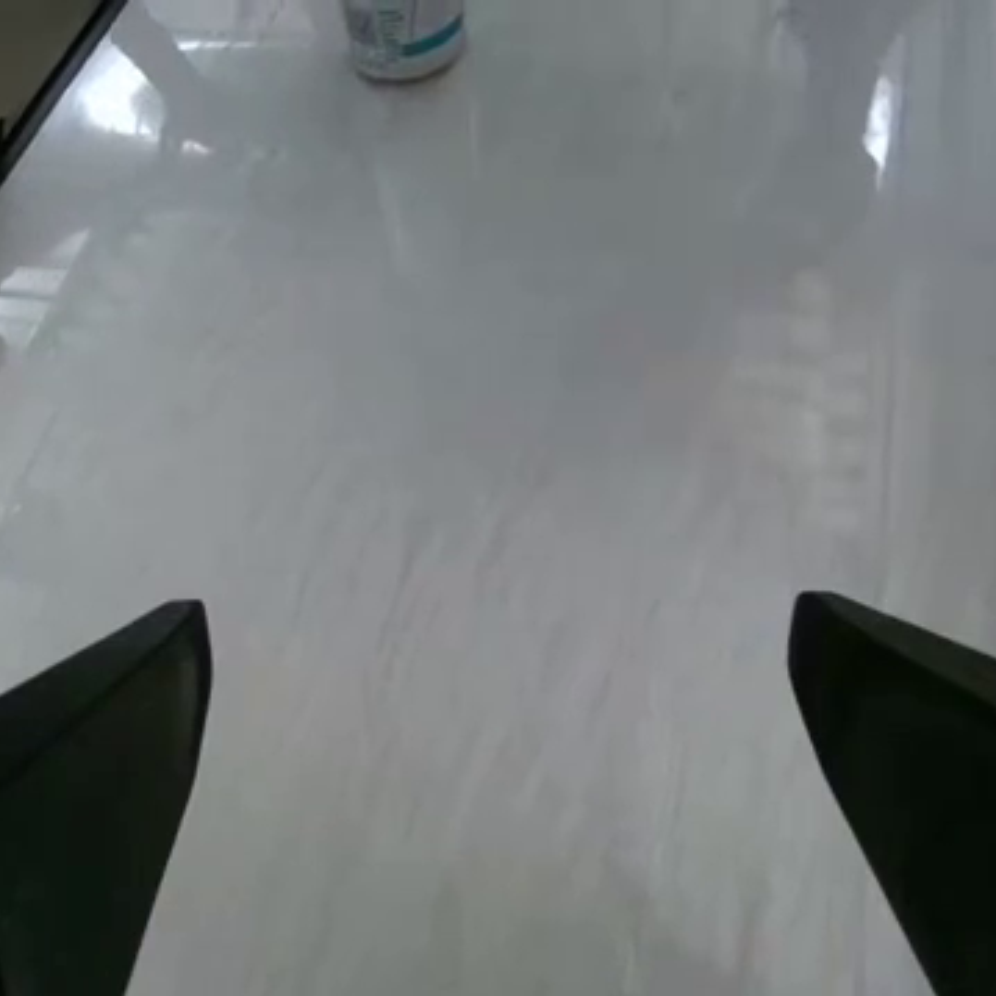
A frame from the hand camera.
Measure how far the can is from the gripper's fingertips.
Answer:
Approximately 0.343 m.
